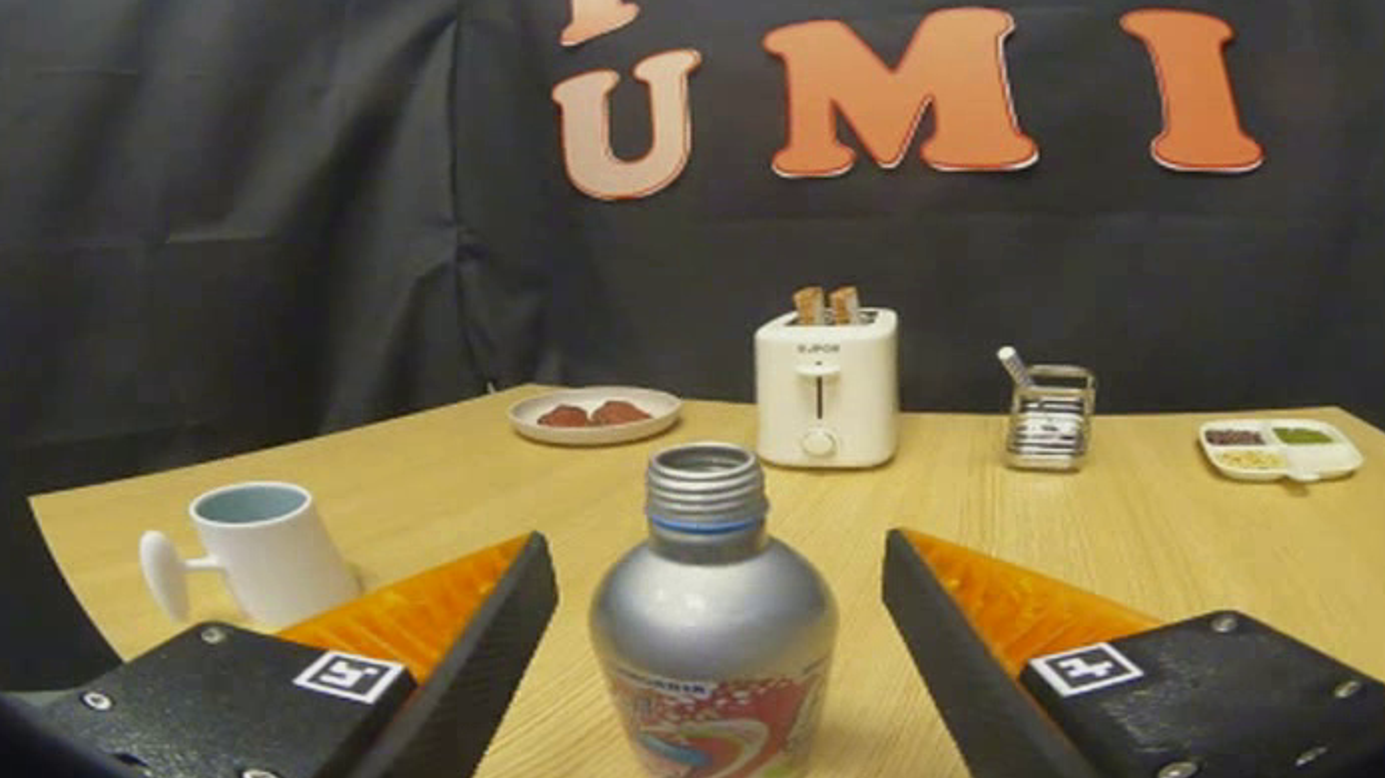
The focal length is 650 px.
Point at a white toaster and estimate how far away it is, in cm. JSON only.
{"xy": [817, 364], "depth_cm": 58.6}
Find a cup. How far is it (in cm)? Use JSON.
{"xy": [276, 527], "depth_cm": 29.7}
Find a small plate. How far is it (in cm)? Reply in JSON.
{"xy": [613, 433], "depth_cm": 70.3}
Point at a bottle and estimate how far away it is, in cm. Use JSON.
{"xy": [711, 603], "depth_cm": 16.0}
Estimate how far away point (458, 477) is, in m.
0.603
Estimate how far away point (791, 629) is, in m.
0.160
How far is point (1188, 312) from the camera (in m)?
0.684
